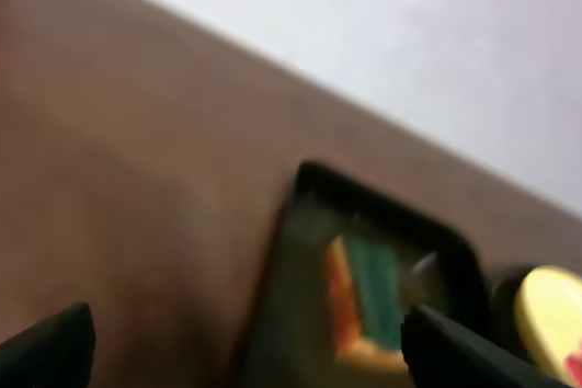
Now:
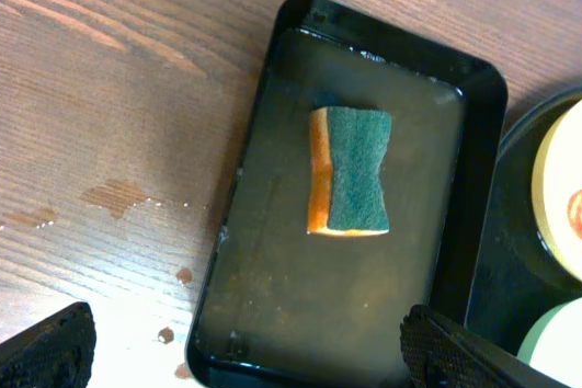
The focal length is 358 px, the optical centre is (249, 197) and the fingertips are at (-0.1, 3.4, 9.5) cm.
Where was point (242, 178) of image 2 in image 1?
[266, 310]
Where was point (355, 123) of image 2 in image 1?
[367, 251]
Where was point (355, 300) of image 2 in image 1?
out of view
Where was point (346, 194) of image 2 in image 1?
[372, 306]
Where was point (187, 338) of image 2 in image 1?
out of view
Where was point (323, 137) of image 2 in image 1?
[340, 262]
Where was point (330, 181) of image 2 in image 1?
[354, 297]
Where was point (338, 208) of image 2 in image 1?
[369, 318]
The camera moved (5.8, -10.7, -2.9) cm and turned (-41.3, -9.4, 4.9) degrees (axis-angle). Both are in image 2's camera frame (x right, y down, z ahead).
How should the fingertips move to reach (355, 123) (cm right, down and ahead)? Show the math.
Same point in image 1: (367, 251)
Lens distortion: small
Without the rotation = (367, 251) rotated by (41.3, 9.4, -4.9) degrees = (463, -59)
Parallax in y = -59 - 123 = -182 px
Pixels from centre = -59 - 197 = -256 px
Depth = (focal length * move down - pixels from centre * move ahead) / parallax = (358 * (-10.7) - (-256) * (-2.9)) / (-182) = (-3830.6 - 742.4) / (-182) = -4573 / (-182) = 25.1 cm
Right of the camera = (x - centre x) * depth / focal length = (355 - 249) * 25.1 / 358 = 7.4 cm
Down from the camera = (y - centre y) * depth / focal length = (123 - 197) * 25.1 / 358 = -5.2 cm
From the fingertips = (right, down, depth) - fingertips = (7.4, -5.2, 25.1) - (-0.1, 3.4, 9.5) = (7.5, -8.6, 15.6) cm
Would closing now pinch that exact spot? no
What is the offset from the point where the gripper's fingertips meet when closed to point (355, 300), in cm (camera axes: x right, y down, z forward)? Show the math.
Same point in image 1: out of view, so can't triangulate
Depth by eye: about 27.3 cm
Right of the camera: about 8.2 cm
Down from the camera: about 8.0 cm
From the fingertips = (right, down, depth) - fingertips = (8.2, 8.0, 27.3) - (-0.1, 3.4, 9.5) = (8.3, 4.6, 17.8) cm
Would closing now pinch that exact spot? no
